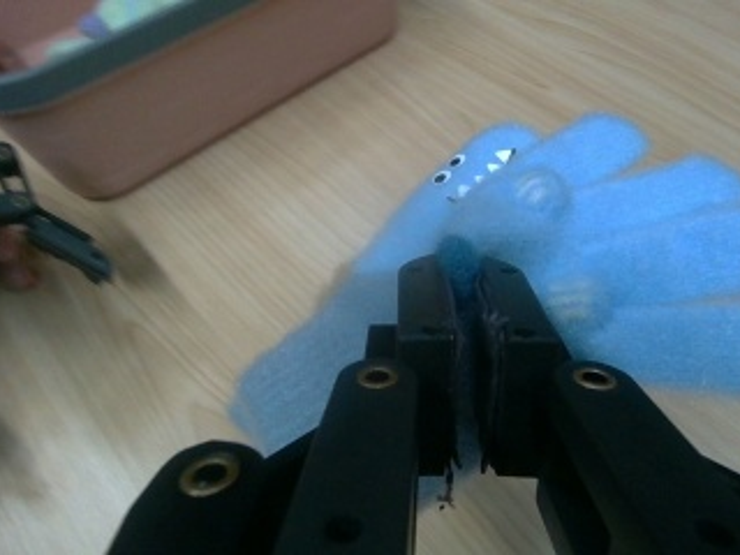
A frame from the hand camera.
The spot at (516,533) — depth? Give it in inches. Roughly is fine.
8 in

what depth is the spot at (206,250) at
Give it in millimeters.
279 mm

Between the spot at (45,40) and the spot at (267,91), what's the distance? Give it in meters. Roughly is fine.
0.19 m

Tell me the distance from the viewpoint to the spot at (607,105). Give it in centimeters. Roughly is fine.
31 cm

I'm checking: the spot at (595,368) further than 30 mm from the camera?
yes

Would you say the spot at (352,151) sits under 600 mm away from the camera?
yes

